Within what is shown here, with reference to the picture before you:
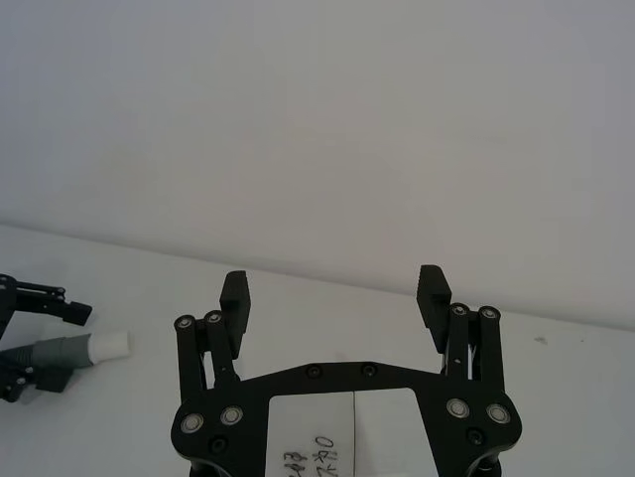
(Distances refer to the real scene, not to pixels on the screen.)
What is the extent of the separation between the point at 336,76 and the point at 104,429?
32.9 cm

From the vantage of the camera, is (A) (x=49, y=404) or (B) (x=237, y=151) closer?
(A) (x=49, y=404)

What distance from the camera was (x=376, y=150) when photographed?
0.365 meters

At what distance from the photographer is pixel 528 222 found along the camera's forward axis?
365mm

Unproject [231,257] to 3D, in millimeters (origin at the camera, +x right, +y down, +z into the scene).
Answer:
(-105, 23, 467)

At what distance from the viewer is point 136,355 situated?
1.079 ft

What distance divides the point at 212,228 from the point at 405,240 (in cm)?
22.1

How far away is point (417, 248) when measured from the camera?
40.2 cm

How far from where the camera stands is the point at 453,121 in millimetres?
337

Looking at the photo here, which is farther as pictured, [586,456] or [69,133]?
[69,133]

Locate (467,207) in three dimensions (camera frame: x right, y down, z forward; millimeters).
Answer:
(140, -30, 369)

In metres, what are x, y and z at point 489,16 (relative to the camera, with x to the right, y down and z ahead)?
(0.131, -0.171, 0.297)

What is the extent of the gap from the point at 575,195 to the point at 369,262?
0.664 ft

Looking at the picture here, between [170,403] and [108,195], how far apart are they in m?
0.290

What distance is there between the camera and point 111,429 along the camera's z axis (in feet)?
0.881

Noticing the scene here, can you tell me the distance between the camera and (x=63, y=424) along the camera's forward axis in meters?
0.269

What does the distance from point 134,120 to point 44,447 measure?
303 mm

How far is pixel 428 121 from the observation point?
0.342 meters

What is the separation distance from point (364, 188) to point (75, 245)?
0.350 meters

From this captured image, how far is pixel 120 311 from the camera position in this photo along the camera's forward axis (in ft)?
1.231

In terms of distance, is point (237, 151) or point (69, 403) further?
point (237, 151)
